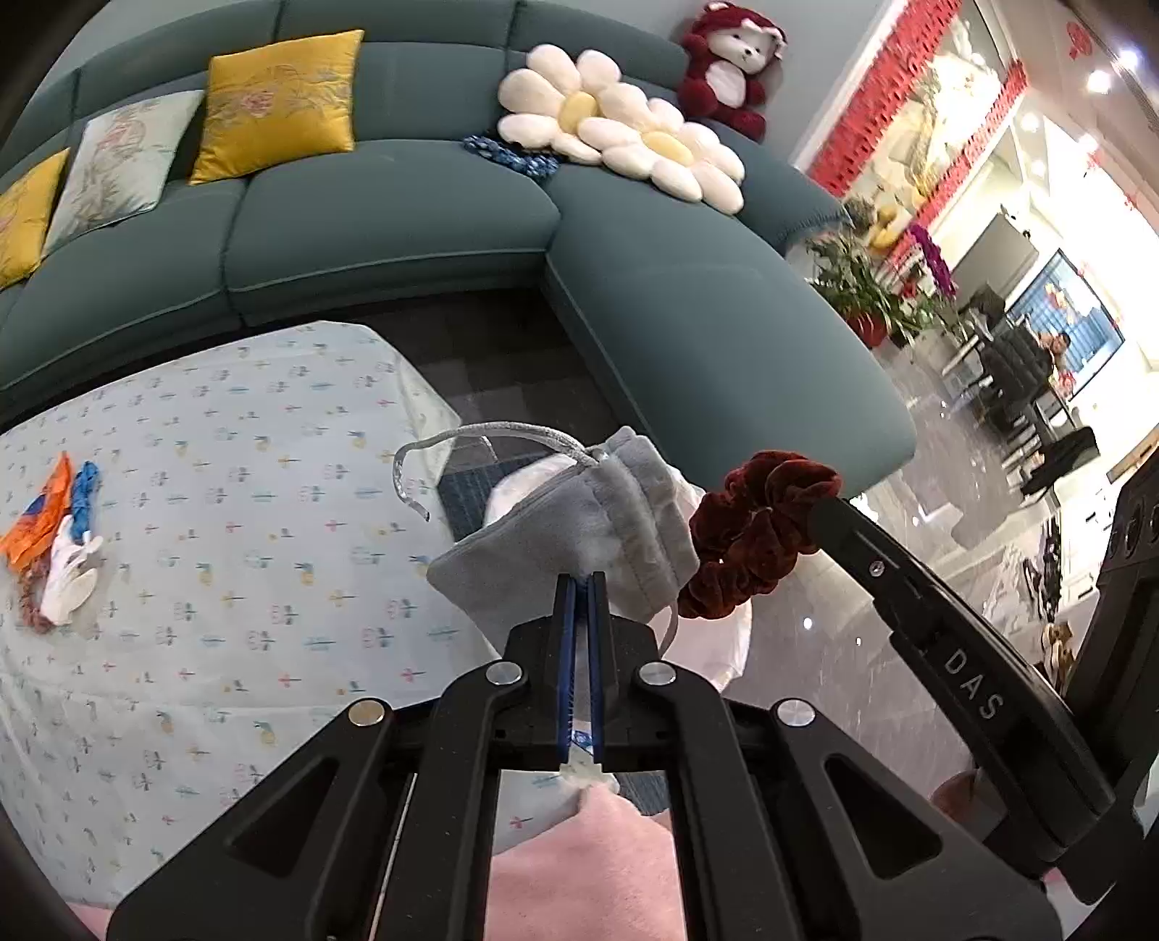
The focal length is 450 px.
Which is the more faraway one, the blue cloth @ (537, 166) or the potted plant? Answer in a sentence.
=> It's the potted plant.
